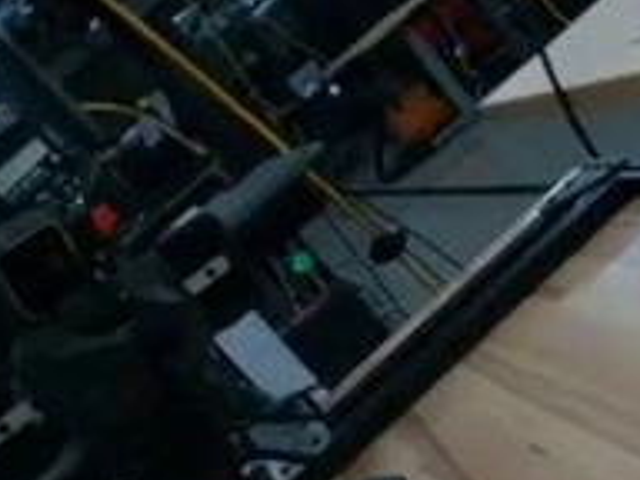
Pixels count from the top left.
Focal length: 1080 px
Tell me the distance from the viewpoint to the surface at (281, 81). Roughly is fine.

about 528 centimetres

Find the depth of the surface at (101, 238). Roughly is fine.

about 65 centimetres

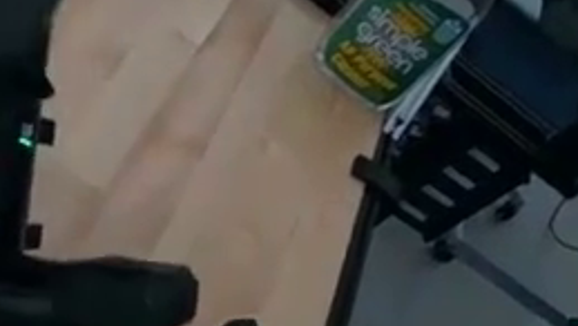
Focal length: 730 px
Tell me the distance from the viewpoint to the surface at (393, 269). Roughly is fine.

about 192 centimetres

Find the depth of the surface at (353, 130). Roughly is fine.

about 76 centimetres

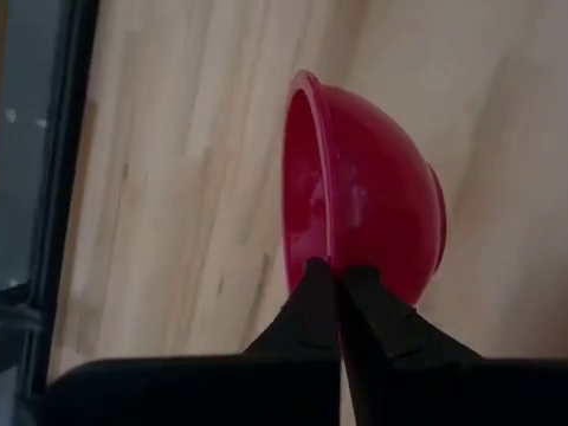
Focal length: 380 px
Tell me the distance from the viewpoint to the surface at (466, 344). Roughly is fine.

about 31 centimetres

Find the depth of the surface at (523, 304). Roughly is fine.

about 29 centimetres

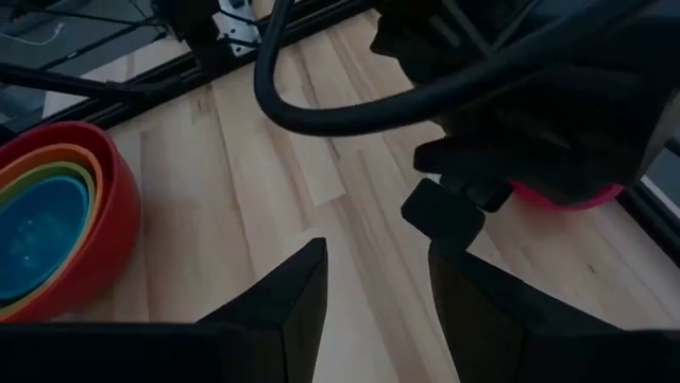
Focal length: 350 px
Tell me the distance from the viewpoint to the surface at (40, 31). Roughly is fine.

about 247 centimetres

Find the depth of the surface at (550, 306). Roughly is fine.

about 6 centimetres

